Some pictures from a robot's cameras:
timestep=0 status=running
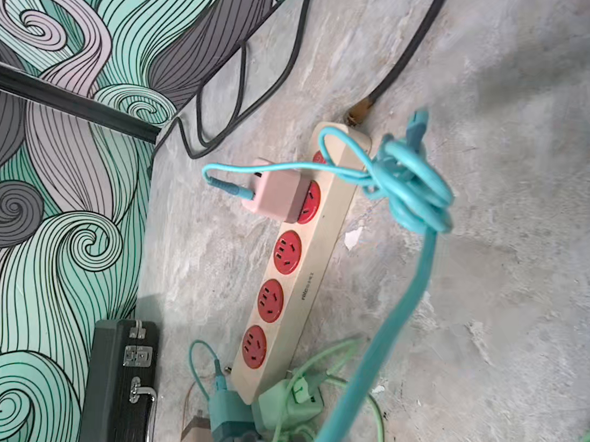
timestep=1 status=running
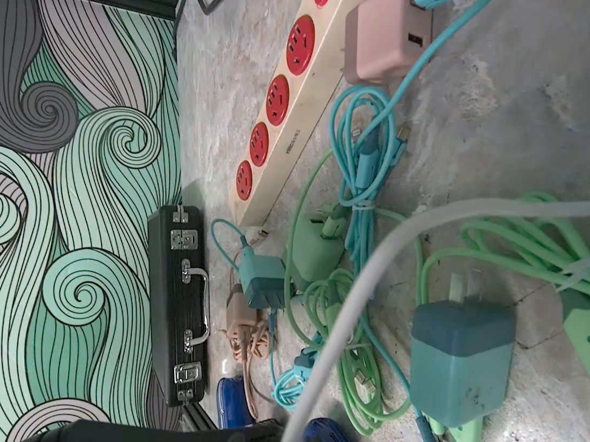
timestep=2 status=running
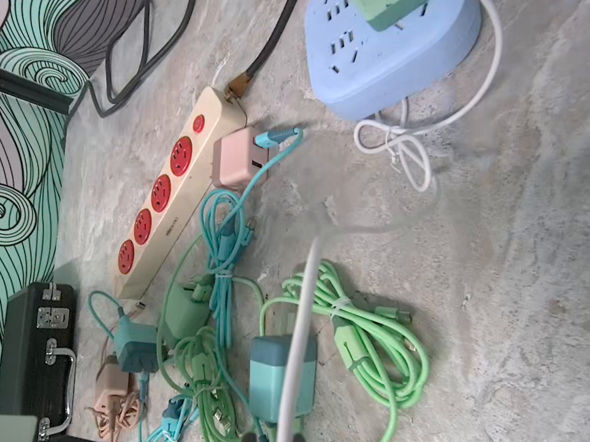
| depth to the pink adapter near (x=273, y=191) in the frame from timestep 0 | 292 millimetres |
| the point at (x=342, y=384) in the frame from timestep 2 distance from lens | 229 millimetres |
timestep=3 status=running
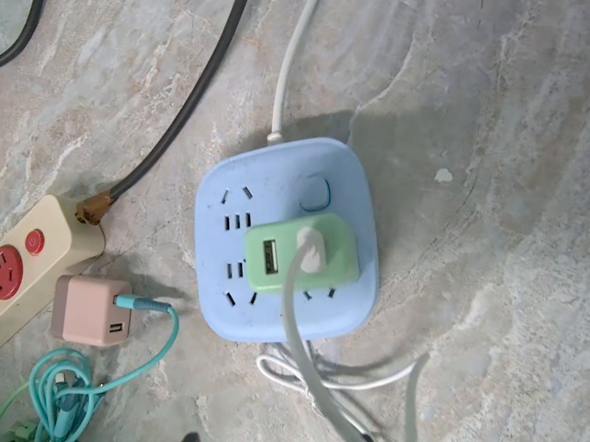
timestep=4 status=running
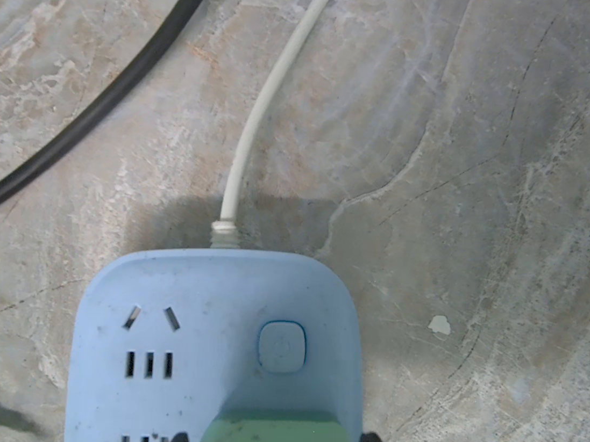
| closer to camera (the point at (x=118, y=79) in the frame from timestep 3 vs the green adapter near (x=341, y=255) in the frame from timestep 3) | the green adapter near (x=341, y=255) in the frame from timestep 3 |
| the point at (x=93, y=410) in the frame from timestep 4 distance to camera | 112 millimetres |
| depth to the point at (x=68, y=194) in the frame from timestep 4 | 151 millimetres |
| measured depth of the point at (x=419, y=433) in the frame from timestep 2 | 195 millimetres |
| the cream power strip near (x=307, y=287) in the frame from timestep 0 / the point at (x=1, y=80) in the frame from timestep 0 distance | 716 millimetres |
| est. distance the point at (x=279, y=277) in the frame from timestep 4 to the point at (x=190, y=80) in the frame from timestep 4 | 97 millimetres |
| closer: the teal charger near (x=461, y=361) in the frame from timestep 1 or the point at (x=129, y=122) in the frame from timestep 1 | the teal charger near (x=461, y=361) in the frame from timestep 1 |
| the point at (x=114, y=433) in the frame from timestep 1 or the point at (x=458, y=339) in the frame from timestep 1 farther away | the point at (x=458, y=339) in the frame from timestep 1 |
